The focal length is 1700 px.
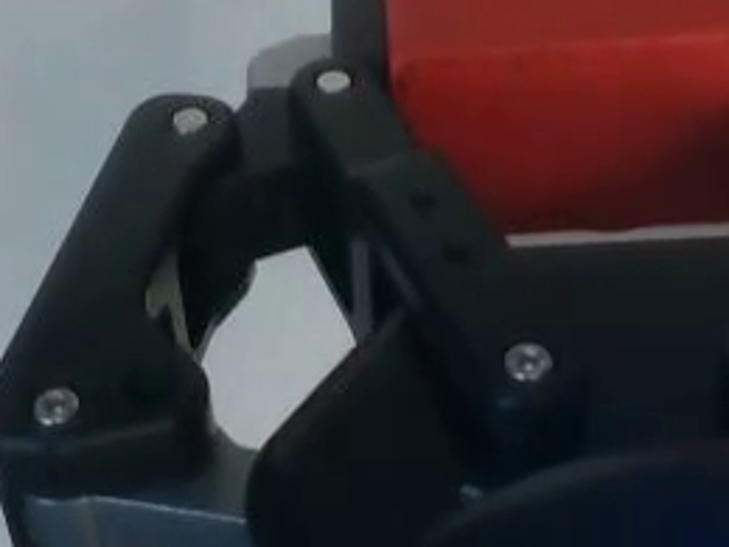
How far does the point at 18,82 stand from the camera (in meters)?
0.502

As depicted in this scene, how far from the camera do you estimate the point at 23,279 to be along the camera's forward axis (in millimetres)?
554

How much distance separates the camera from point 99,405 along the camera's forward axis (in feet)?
0.504

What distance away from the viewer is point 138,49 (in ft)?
1.613

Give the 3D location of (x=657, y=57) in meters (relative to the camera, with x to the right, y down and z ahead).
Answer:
(0.031, -0.023, 0.178)

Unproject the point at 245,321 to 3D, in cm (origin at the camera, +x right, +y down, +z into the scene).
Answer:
(-3.9, 1.6, 56.3)

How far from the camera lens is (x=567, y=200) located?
7.55 inches

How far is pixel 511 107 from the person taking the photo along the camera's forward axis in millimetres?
183

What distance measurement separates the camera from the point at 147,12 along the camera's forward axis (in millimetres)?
484

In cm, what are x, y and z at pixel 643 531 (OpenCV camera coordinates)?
(1.9, 1.7, 11.6)

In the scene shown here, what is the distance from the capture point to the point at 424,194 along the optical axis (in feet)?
0.525

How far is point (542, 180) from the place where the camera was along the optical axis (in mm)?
190
